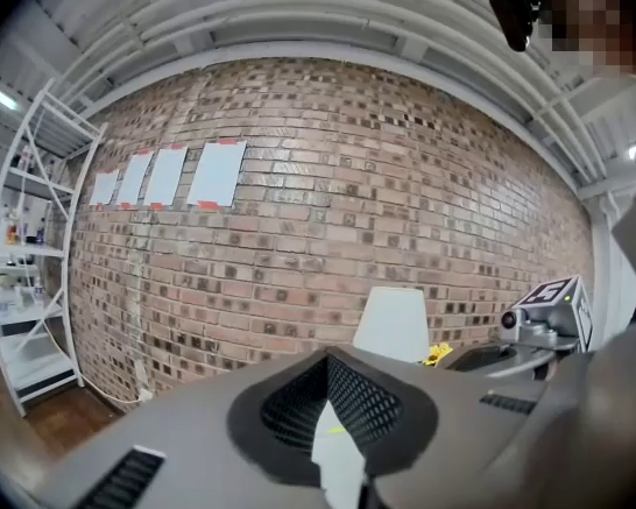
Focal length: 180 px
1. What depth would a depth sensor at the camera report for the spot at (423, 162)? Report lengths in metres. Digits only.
0.670
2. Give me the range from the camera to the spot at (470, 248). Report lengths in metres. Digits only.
0.640
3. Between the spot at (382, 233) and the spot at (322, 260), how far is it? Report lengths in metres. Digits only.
0.249
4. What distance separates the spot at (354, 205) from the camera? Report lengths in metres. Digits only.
0.639
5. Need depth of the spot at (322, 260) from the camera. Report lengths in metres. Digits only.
0.618
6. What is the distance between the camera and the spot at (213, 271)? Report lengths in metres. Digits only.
0.602
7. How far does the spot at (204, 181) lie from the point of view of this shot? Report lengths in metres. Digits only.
0.630
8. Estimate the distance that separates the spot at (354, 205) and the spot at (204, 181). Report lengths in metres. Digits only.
0.620
